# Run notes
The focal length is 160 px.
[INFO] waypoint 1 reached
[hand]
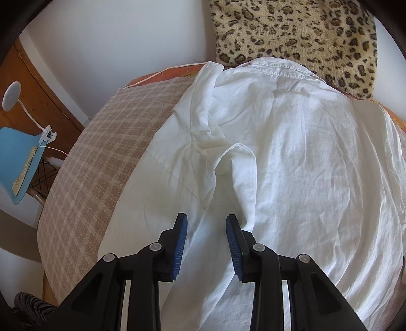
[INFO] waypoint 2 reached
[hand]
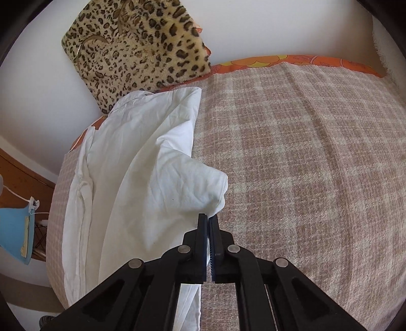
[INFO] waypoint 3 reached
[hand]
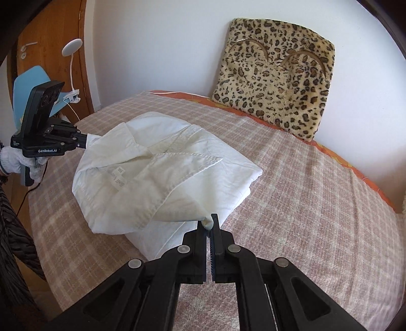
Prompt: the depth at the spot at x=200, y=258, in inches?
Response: 2.9

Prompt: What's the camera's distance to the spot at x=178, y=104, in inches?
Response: 18.7

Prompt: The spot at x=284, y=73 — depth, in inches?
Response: 13.8

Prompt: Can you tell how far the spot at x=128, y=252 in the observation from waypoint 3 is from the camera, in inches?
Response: 6.1

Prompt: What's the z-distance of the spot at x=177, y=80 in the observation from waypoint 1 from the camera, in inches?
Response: 11.8

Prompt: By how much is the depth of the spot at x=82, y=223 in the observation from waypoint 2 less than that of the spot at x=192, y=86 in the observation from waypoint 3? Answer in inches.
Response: 16.1

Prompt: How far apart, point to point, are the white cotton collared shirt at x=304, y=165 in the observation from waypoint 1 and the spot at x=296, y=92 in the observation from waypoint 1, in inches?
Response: 5.3

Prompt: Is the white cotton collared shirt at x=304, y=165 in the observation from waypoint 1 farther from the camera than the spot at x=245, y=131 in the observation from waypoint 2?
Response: no

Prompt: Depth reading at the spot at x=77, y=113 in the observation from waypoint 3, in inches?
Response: 43.3

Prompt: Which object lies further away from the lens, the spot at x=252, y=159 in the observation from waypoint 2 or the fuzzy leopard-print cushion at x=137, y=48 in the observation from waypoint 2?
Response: fuzzy leopard-print cushion at x=137, y=48 in the observation from waypoint 2

